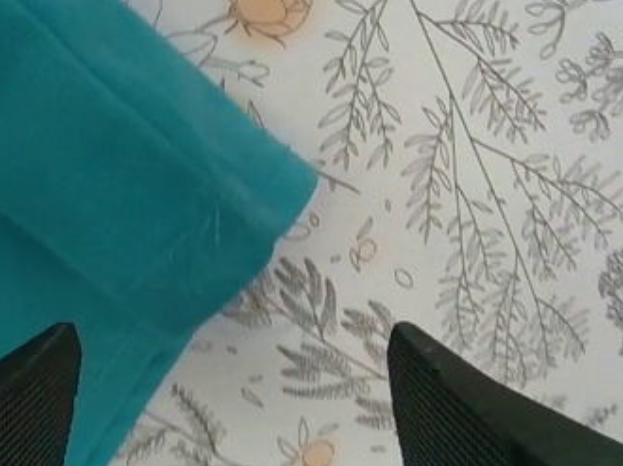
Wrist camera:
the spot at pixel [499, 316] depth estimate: 0.242 meters
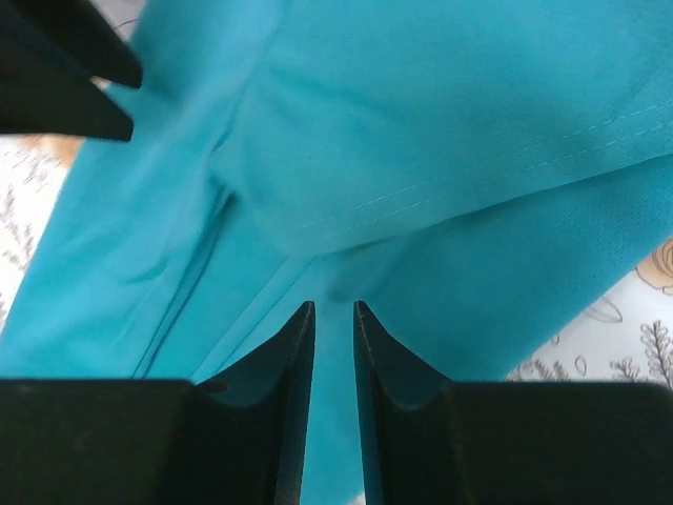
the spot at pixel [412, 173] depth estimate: 0.151 meters
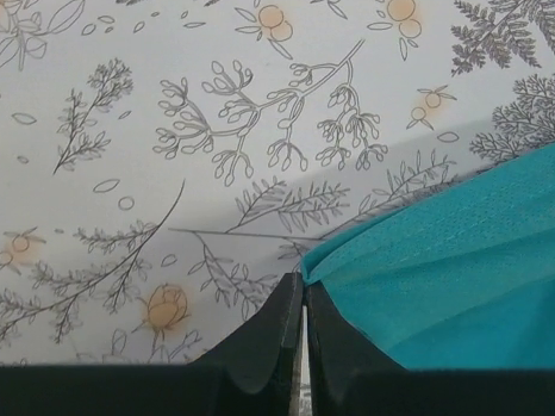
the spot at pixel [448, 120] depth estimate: 0.203 meters
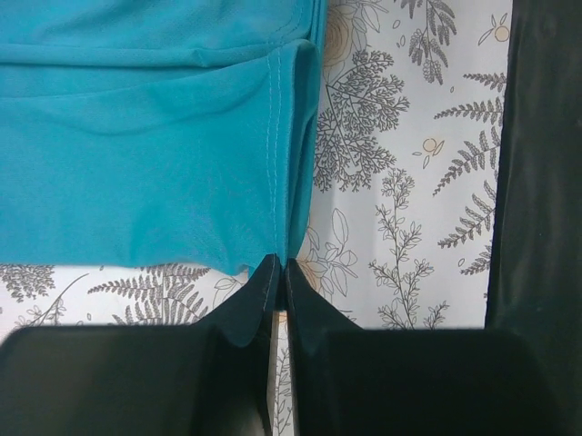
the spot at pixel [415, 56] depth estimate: 0.200 meters
